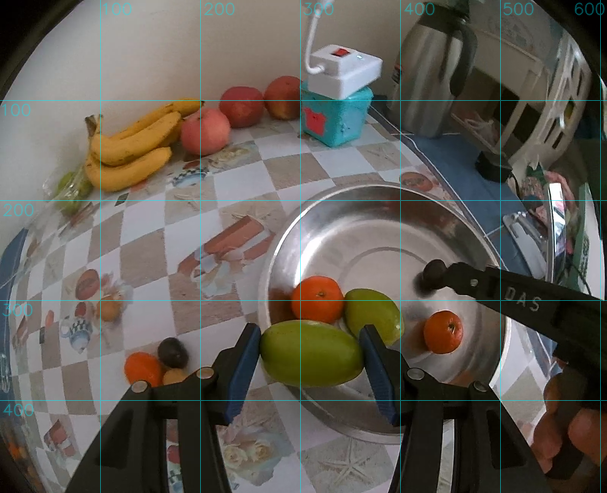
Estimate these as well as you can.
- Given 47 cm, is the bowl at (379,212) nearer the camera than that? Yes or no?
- yes
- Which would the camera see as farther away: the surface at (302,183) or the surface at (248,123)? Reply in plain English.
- Comparing the surface at (248,123) and the surface at (302,183), the more distant object is the surface at (248,123).
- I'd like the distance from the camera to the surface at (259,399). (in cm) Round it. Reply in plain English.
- In this image, the depth of the surface at (259,399) is roughly 16 cm.
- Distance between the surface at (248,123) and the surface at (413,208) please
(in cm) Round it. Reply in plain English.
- The direct distance between the surface at (248,123) and the surface at (413,208) works out to 27 cm.
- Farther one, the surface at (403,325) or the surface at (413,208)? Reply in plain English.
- Out of the surface at (403,325) and the surface at (413,208), the one further from the camera is the surface at (413,208).
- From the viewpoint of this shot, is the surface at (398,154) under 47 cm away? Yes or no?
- yes
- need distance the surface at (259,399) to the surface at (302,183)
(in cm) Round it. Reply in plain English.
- As the crow flies, the surface at (259,399) to the surface at (302,183) is 22 cm.
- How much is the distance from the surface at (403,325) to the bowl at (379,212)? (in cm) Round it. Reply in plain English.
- The distance separating the surface at (403,325) and the bowl at (379,212) is roughly 12 cm.
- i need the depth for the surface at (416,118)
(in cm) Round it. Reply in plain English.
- Looking through the camera, the surface at (416,118) is about 32 cm away.
